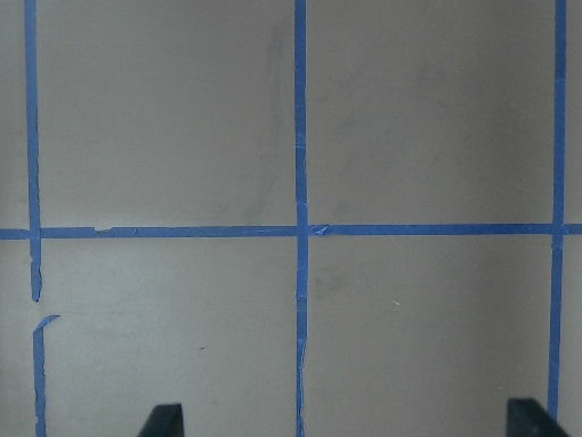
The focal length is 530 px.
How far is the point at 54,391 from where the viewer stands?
493 millimetres

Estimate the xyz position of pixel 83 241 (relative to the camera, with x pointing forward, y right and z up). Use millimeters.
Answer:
(489, -190, -21)

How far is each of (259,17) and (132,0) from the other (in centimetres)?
11.5

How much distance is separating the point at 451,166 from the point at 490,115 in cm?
5.8

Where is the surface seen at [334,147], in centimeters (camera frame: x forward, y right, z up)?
(48.3, 4.0, 6.5)

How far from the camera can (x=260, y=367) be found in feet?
1.610

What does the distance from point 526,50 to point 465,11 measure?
66mm

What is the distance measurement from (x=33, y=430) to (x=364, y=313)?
0.327 metres

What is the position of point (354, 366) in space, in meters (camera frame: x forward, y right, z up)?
(0.490, 0.059, -0.138)

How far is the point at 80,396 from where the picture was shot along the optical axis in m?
0.493

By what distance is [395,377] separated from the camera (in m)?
0.490

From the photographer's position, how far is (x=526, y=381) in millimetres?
489

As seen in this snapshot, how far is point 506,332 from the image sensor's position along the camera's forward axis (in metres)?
0.488

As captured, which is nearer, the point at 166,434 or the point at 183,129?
the point at 166,434

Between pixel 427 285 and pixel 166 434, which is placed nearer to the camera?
pixel 166 434

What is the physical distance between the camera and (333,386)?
490 mm

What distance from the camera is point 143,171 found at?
486 mm

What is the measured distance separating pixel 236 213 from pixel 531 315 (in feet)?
0.947

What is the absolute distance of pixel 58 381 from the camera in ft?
1.617

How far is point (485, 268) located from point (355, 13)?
262mm
